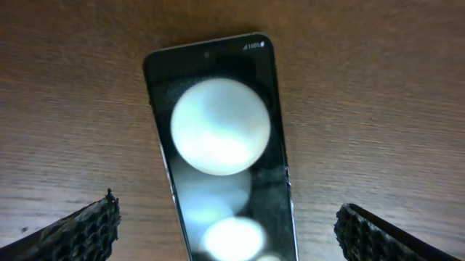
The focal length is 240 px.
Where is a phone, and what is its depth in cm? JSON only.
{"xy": [212, 82], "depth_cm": 13.6}
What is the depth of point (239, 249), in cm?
16.1
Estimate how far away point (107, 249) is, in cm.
8.7
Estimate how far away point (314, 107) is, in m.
0.147
